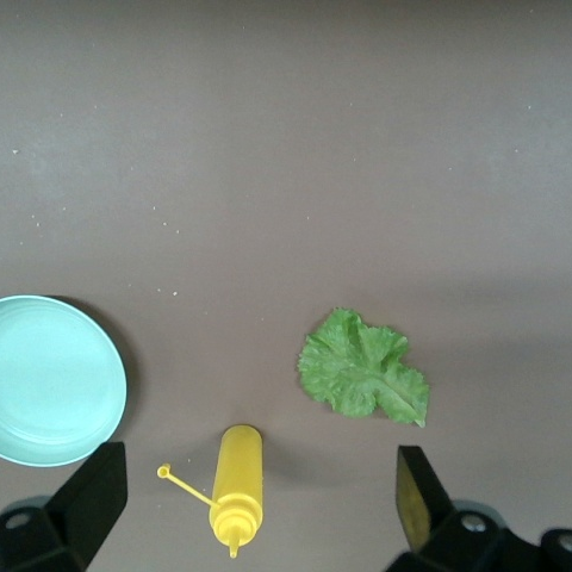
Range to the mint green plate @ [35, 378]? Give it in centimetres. Depth: 52.4 centimetres.
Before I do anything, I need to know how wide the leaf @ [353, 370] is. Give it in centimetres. I'd put it at 10.9 centimetres.
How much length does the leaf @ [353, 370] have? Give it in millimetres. I make the leaf @ [353, 370] about 159 millimetres.
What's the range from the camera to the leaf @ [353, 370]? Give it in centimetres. 52.1 centimetres, roughly.
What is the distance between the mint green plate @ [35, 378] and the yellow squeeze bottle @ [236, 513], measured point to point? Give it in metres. approx 0.292 metres
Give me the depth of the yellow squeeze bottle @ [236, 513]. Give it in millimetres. Its depth is about 398 millimetres.
